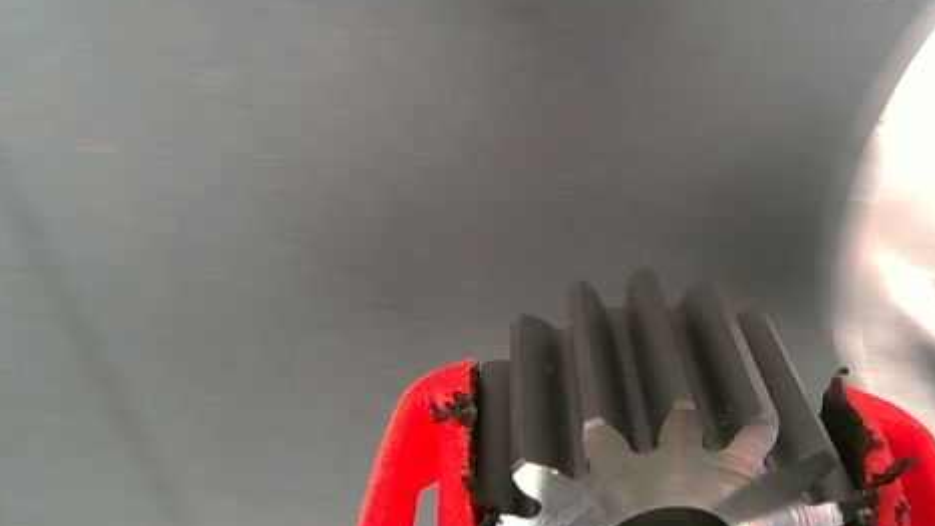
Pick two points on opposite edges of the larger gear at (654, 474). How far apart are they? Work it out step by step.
True span ≈ 3.5 cm
Endpoints: (483, 493), (836, 455)
Apparent span = sqrt((836 - 483)^2 + (493 - 455)^2) = 355 px
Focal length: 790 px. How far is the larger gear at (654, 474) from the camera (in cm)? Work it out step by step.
Depth = focal length * true span / apparent span = 790 * 3.5 / 355 = 7.8 cm
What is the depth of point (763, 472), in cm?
7.7
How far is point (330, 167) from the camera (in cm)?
13.0
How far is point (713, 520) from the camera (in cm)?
8.1
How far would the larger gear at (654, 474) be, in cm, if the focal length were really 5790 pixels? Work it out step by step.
Depth = focal length * true span / apparent span = 5790 * 3.5 / 355 = 57.1 cm
